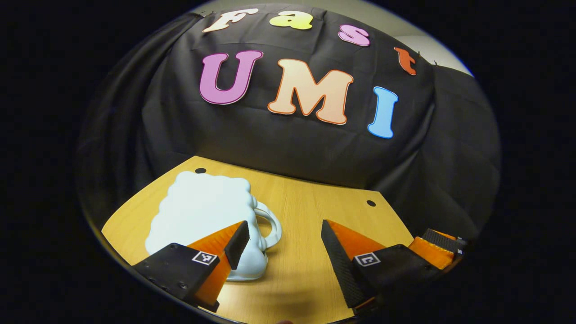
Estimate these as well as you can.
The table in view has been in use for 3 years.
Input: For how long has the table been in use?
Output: The table has been in use for 3 years.
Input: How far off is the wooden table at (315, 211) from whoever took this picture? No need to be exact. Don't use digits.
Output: fifty centimetres
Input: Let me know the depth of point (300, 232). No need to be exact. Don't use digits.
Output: forty centimetres
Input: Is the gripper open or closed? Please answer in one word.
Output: Open
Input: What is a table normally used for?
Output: A table is normally used to support objects on a flat, raised surface.
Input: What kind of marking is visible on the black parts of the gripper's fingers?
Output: Each black part bears a small square black-and-white marker.
